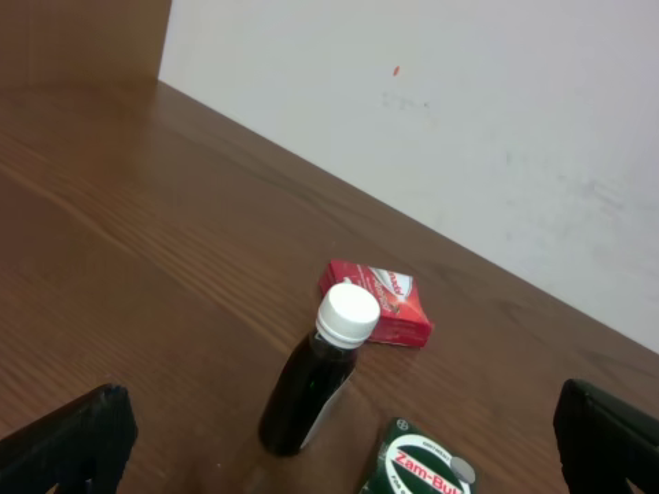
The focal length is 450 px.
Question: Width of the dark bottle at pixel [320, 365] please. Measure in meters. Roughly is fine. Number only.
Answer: 0.03

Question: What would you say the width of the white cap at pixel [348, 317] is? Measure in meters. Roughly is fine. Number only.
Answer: 0.03

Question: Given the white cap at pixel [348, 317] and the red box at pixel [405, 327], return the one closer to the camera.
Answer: white cap

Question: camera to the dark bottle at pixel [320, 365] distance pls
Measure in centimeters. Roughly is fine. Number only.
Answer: 23

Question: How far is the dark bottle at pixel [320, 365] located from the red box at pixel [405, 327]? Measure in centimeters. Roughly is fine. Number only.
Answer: 16

